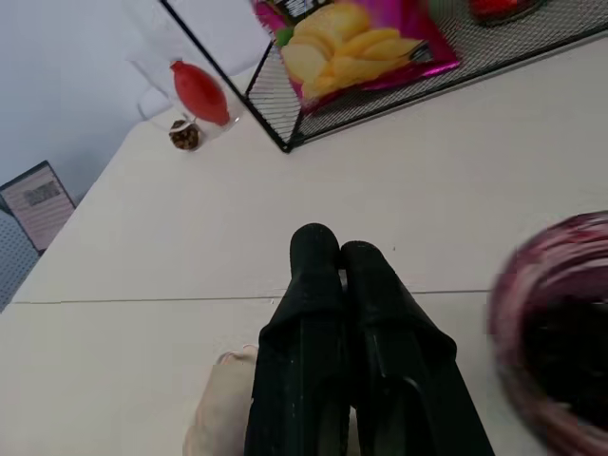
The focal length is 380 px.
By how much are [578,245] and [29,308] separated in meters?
0.583

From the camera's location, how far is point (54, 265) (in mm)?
530

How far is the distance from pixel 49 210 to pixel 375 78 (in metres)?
0.903

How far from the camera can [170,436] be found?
22.4 cm

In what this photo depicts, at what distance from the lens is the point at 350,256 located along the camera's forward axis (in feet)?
0.287

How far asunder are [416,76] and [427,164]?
0.093 metres

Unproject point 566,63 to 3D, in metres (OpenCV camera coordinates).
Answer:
(0.160, -0.099, 0.224)

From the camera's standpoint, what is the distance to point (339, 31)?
0.840 ft

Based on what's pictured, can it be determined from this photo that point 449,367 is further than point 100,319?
No

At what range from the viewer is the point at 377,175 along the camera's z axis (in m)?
0.260

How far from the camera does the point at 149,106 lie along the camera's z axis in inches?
27.80

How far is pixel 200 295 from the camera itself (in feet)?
0.952

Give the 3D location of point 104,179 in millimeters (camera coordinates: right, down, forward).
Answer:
(-341, -86, 648)

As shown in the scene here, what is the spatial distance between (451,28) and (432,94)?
0.267 ft

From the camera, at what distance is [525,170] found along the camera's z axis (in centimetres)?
19.6

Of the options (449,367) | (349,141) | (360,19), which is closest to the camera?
(449,367)

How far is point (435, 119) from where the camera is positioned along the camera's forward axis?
0.855 feet

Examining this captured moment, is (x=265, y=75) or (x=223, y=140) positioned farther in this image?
(x=223, y=140)

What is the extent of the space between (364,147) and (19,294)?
1.801 ft

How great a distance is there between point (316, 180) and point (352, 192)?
0.042 meters

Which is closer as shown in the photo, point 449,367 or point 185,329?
point 449,367

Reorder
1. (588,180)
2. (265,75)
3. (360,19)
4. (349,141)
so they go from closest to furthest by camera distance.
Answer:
(588,180)
(360,19)
(349,141)
(265,75)

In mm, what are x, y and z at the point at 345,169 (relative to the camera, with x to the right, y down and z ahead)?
(34, -44, 284)
